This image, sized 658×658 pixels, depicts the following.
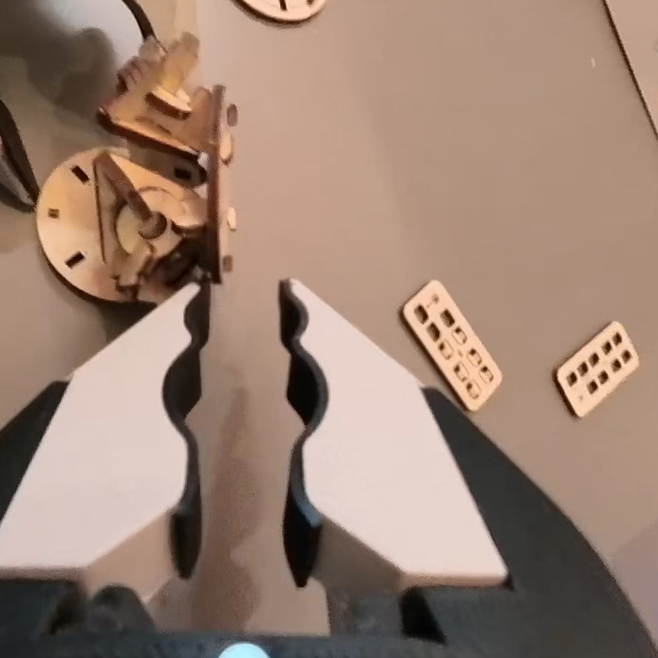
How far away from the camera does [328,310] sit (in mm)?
119

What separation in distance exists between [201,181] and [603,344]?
0.222m

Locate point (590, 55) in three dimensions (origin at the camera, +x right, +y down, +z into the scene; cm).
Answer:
(13.6, -14.9, 30.3)

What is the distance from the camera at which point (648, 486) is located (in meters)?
0.273

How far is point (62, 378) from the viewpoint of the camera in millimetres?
146

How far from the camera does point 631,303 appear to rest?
288 mm

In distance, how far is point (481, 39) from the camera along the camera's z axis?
0.264 metres

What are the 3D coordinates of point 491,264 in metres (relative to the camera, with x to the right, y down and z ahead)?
(0.069, -0.029, 0.244)

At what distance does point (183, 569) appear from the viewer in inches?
2.90

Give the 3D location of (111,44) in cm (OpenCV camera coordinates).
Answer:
(-7.9, -10.2, 16.9)

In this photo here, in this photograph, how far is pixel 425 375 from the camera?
8.56 inches

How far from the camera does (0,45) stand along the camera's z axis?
5.89 inches

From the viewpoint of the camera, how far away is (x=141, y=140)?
4.63 inches

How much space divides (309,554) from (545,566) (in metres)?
0.031
